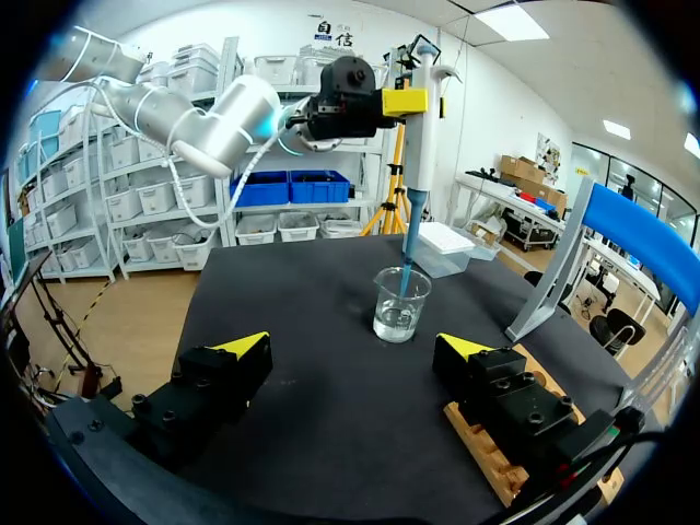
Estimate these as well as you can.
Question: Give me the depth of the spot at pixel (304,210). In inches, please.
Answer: 79.5in from the camera.

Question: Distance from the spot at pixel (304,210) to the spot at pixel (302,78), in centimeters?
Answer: Just about 115.2cm.

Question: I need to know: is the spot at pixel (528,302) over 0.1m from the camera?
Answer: yes

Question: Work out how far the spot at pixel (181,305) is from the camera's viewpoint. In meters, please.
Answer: 1.223m or so.

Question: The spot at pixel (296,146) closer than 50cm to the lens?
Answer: yes

